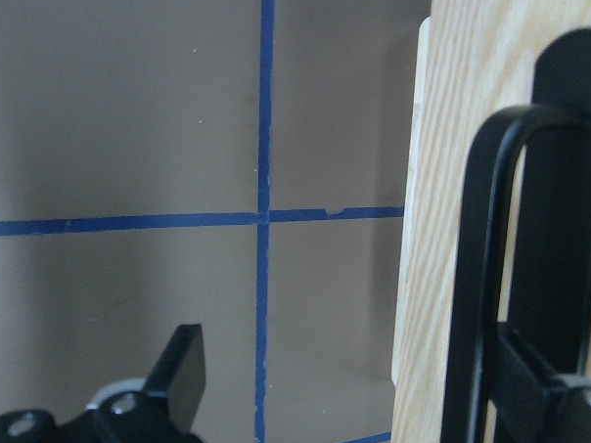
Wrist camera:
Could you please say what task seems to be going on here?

Grasping a handle, perhaps to open something

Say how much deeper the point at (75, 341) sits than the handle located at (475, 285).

Around 0.219m, I think.

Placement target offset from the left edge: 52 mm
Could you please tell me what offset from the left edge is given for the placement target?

The placement target's offset from the left edge is given as 52 mm.

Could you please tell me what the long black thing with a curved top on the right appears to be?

It appears to be a black handle.

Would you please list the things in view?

Black handle, pale wooden board, grey tiles with blue lines, gripper fingers

